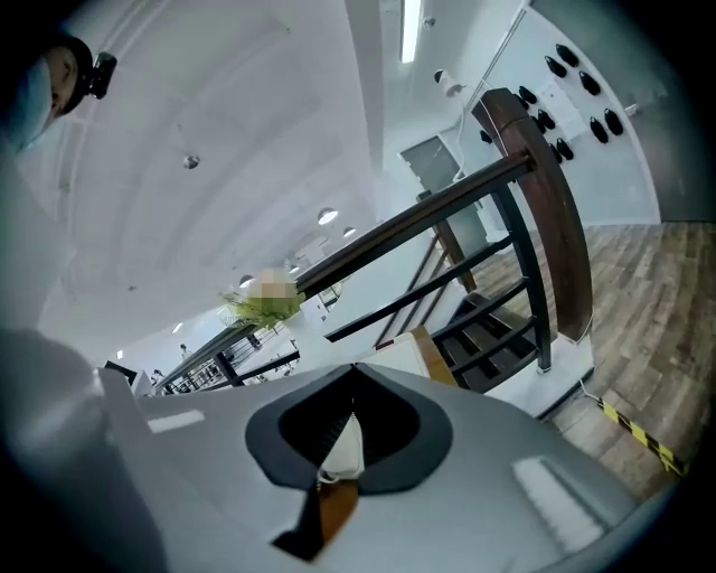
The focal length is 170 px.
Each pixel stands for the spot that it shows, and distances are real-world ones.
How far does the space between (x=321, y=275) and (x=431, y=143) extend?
399.0 cm

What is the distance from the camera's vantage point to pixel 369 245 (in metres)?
0.561

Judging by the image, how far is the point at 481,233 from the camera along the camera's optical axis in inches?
111.69

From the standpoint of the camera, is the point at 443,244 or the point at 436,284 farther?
the point at 443,244

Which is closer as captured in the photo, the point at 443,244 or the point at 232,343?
the point at 232,343

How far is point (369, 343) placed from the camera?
2.108 m

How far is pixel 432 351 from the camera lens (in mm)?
373

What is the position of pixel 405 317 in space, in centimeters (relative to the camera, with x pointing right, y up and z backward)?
(63.5, -46.2, -213.7)

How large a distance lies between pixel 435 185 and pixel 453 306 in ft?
7.873

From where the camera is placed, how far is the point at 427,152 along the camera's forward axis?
2829mm

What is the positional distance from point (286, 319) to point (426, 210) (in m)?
0.541

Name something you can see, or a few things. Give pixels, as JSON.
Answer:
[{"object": "telephone", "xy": [396, 354]}]

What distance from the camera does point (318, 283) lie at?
61.9 centimetres

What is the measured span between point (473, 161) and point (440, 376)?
4.345m

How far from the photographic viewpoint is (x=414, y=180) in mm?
2947

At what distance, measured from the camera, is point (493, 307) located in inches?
22.84

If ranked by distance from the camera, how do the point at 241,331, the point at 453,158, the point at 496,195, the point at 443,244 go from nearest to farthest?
1. the point at 496,195
2. the point at 241,331
3. the point at 443,244
4. the point at 453,158

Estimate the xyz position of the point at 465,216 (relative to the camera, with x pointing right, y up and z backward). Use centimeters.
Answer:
(212.9, 128.0, -284.8)
